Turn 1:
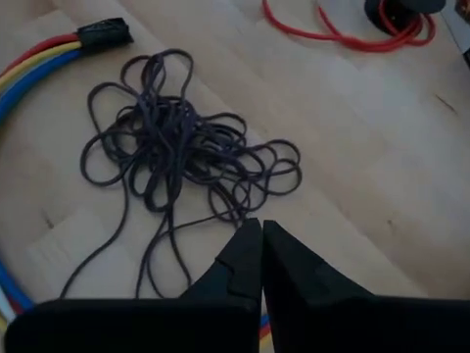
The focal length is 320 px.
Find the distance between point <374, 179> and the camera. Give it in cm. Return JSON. {"estimate_cm": 25.6}
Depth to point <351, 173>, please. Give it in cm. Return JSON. {"estimate_cm": 25.4}
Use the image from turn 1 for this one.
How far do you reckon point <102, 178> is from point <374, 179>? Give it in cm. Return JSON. {"estimate_cm": 20.5}
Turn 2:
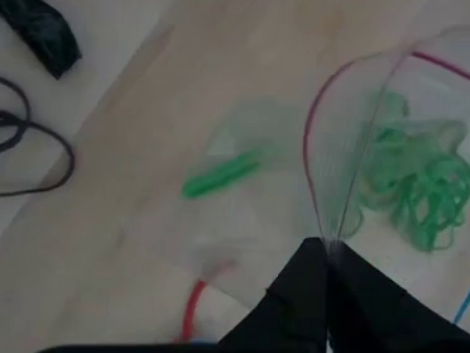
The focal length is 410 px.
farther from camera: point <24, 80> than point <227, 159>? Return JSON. {"estimate": false}
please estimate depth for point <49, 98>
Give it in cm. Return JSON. {"estimate_cm": 19.8}
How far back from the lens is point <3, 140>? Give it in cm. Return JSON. {"estimate_cm": 19.4}
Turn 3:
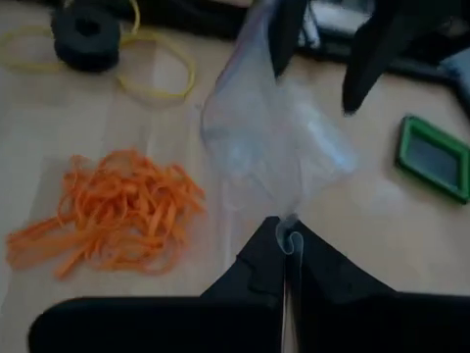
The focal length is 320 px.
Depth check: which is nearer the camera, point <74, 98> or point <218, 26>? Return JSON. {"estimate": "point <74, 98>"}
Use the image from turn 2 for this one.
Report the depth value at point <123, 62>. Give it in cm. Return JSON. {"estimate_cm": 20.7}
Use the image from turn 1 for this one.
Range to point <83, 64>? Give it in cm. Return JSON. {"estimate_cm": 24.2}
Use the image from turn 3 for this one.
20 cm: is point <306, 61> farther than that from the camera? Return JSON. {"estimate": true}
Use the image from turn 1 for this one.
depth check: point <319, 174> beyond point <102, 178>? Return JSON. {"estimate": true}
